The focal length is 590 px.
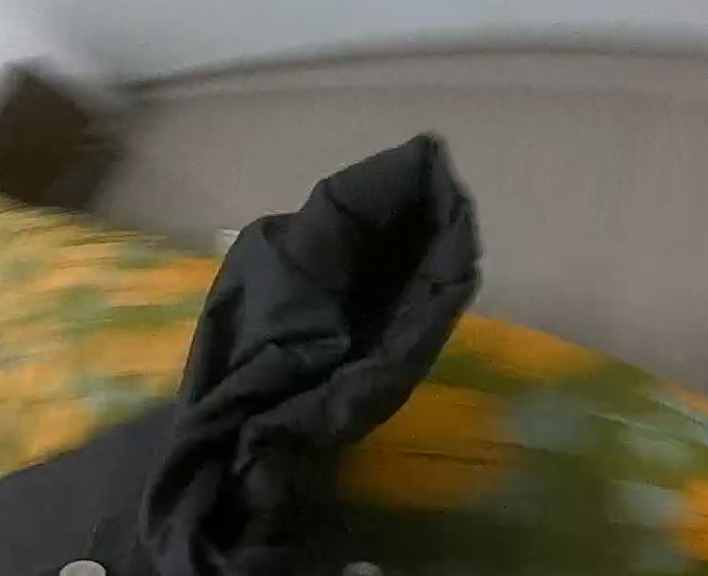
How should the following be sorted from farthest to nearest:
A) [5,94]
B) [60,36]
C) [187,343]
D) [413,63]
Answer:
[60,36]
[5,94]
[413,63]
[187,343]

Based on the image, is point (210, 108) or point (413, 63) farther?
point (210, 108)

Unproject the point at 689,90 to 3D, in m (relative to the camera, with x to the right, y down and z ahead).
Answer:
(0.507, -0.280, 0.728)

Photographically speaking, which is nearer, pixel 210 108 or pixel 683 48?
pixel 683 48

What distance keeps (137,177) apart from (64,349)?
1359 mm

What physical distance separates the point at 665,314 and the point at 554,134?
0.34 m

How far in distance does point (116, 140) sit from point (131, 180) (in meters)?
0.31

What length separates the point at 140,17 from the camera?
1281 mm

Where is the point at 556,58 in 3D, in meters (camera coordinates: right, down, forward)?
(0.357, -0.377, 0.898)

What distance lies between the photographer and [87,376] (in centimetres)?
28.6

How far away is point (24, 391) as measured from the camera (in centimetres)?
32.4

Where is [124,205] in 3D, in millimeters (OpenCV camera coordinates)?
(-622, -229, 1514)

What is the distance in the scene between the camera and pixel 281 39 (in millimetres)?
1177

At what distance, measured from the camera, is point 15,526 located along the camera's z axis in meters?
0.24

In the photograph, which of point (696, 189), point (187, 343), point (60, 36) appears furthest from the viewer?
point (60, 36)

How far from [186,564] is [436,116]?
100.3 cm

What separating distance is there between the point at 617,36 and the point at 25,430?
0.89 m

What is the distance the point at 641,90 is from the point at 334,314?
2.824 ft

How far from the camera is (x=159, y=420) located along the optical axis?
229 mm

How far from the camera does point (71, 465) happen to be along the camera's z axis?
0.24 metres

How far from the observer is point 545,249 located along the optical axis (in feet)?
2.54

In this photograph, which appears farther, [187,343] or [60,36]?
[60,36]

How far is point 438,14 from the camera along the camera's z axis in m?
0.91
